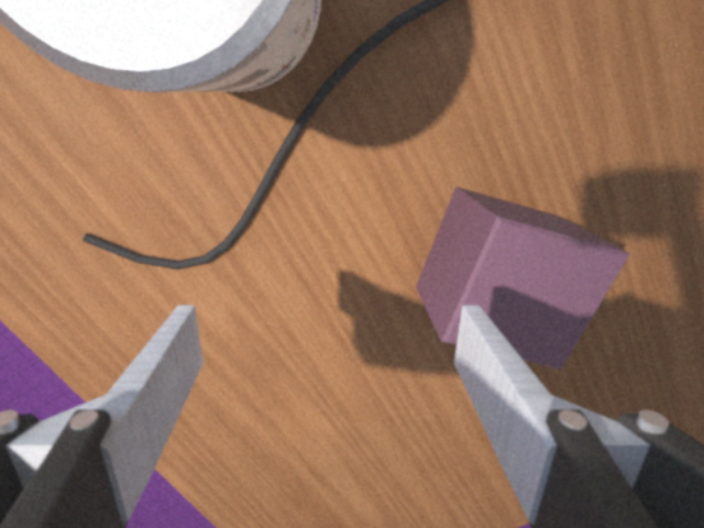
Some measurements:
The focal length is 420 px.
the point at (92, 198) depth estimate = 199 mm
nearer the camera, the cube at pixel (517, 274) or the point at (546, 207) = the cube at pixel (517, 274)
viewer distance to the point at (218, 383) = 245 mm
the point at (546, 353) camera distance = 182 mm
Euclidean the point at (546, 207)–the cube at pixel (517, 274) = 69 mm
